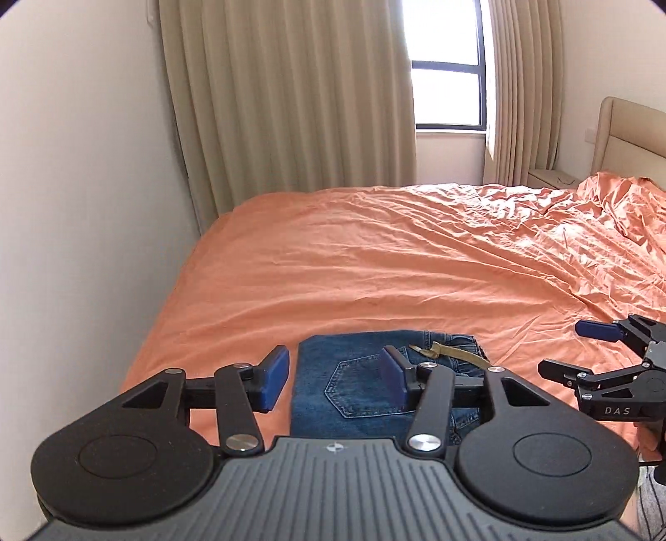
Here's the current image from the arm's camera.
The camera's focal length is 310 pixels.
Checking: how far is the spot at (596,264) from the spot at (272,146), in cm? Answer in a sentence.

I'd say 167.3 centimeters.

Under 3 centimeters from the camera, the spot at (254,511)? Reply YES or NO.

NO

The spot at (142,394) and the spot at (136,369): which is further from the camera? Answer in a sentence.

It's the spot at (136,369).

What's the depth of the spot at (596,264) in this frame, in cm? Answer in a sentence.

The depth is 69.1 centimeters.

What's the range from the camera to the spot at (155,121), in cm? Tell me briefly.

Maybe 131.2 centimeters.

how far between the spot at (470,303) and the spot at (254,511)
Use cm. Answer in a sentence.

I get 67.5 centimeters.

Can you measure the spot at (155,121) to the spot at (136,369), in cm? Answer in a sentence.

My estimate is 140.7 centimeters.

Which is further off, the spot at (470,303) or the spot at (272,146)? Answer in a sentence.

My answer is the spot at (272,146).

